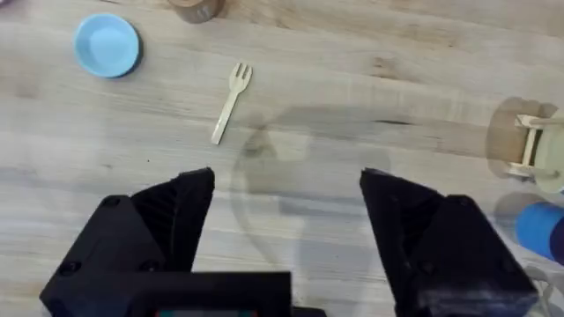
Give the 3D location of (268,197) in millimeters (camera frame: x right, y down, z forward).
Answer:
(-24, 60, 444)

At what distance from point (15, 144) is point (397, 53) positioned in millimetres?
518

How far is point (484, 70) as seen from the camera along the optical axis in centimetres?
44.8

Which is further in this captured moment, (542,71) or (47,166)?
(542,71)

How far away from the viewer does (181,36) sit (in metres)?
0.42

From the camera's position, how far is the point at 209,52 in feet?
1.39

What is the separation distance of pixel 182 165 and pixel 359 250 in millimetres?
273

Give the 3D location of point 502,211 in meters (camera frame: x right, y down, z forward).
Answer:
(0.314, 0.084, 0.466)

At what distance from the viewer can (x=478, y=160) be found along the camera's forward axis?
1.501 feet

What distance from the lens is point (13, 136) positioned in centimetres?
41.7

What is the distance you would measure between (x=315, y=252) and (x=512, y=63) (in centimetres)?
38.1

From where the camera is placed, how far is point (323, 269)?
1.500ft

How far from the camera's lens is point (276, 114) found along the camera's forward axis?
1.427ft

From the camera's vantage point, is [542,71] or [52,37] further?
[542,71]

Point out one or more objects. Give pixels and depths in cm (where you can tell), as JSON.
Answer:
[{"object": "blue plate", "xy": [107, 46], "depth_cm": 41.2}, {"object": "cup", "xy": [195, 9]}, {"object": "fork", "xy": [231, 104], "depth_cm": 42.7}]

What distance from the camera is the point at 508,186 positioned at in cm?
46.3

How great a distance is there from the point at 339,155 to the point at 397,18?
7.91 inches
